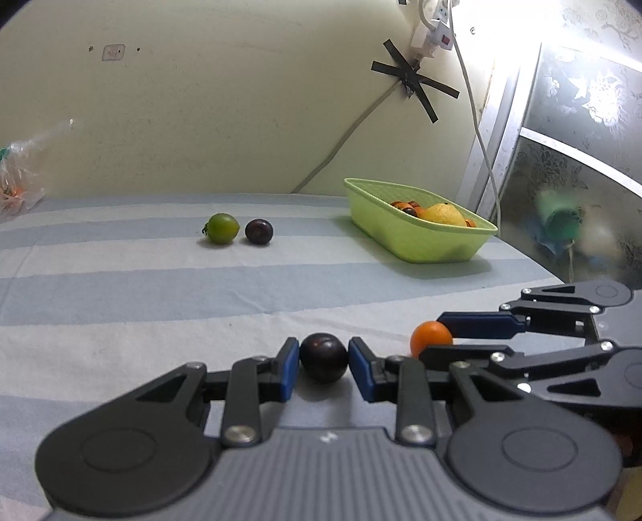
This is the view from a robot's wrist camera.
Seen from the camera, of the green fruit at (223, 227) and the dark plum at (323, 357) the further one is the green fruit.
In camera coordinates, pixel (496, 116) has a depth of 54.8 cm.
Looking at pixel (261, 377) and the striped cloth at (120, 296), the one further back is the striped cloth at (120, 296).
